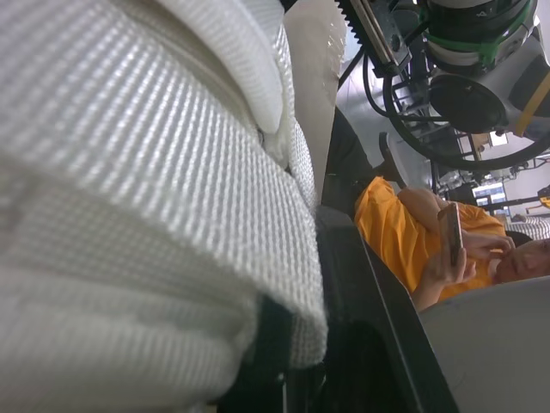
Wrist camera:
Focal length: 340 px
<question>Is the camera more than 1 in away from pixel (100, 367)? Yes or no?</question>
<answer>yes</answer>
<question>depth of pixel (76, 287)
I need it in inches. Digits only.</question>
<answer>2.1</answer>
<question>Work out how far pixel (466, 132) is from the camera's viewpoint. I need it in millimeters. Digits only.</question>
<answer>272</answer>
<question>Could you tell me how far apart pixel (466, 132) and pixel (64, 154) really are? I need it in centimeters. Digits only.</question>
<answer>29.5</answer>
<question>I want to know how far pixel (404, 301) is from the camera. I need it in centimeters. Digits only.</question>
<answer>6.2</answer>
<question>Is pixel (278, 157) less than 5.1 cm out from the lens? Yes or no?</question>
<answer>no</answer>
